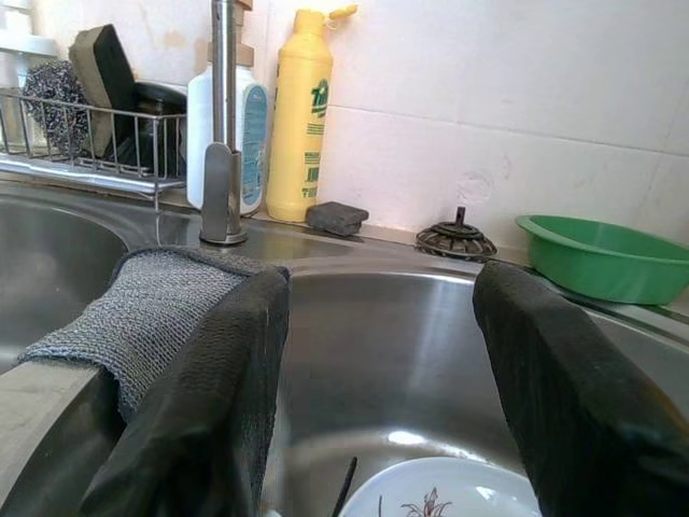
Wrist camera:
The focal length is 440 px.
The plate at pixel (x=431, y=499) appears at a camera distance of 30.6 cm.
Between pixel (x=65, y=413) and pixel (x=453, y=159), the one lying at greater depth is pixel (x=453, y=159).
The scene depth at pixel (x=333, y=492) is 31.3 cm.
distance from the plate at pixel (x=431, y=499) to pixel (x=256, y=165) is roughly 32.0 cm
The camera's distance to pixel (x=256, y=165) comes out to 42.3 cm.
